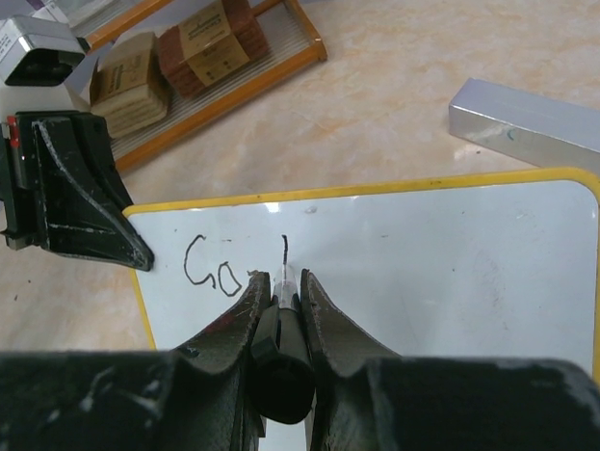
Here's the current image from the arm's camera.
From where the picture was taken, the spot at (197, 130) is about 22 inches away.
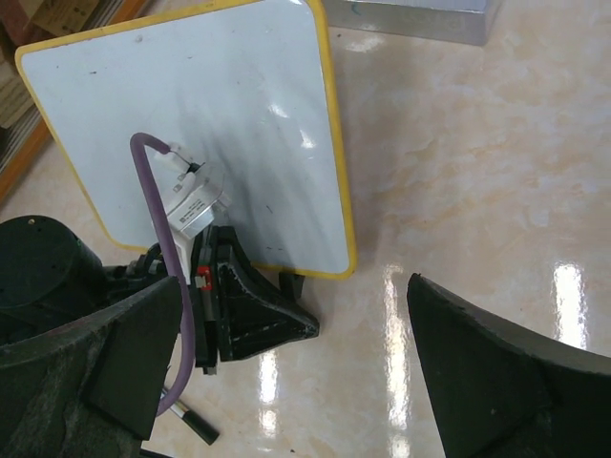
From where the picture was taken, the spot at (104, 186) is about 14 inches away.
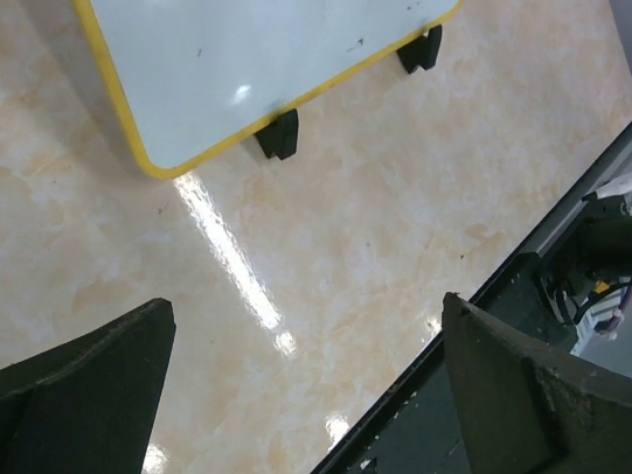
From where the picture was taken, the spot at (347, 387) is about 13 inches away.
